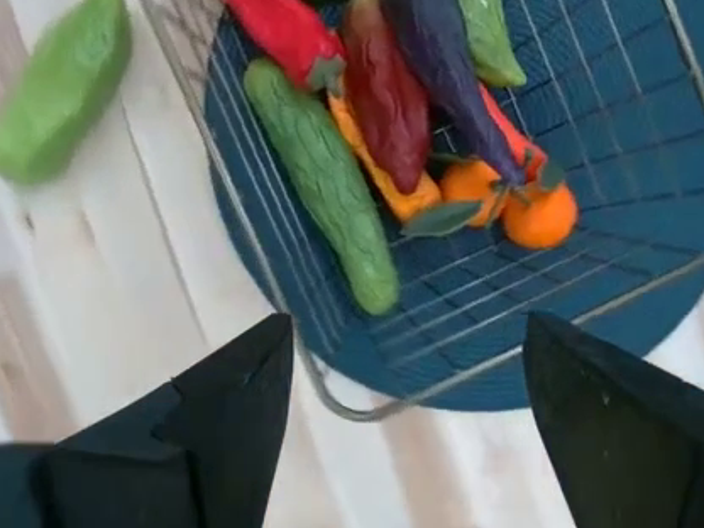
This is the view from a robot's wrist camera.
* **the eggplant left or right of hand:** Right.
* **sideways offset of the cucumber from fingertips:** Left: 36 millimeters.
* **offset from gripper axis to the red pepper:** Left: 64 millimeters and up: 71 millimeters.
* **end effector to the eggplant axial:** 220 millimeters.
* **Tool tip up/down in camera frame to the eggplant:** Up.
